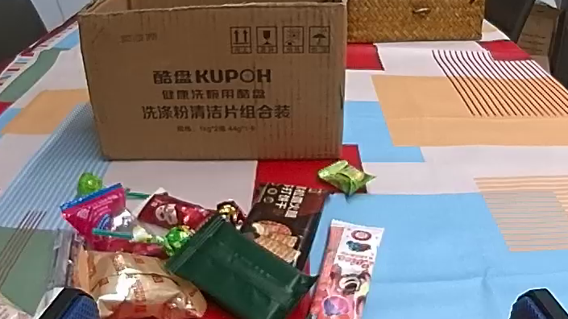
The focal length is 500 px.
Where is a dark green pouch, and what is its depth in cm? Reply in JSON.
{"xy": [255, 285], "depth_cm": 29.3}
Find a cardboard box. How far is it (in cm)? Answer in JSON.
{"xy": [201, 67], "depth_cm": 40.2}
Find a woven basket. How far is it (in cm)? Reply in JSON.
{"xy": [389, 5], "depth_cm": 73.4}
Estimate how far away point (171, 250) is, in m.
0.328
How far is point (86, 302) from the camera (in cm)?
10.0
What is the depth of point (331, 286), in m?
0.302
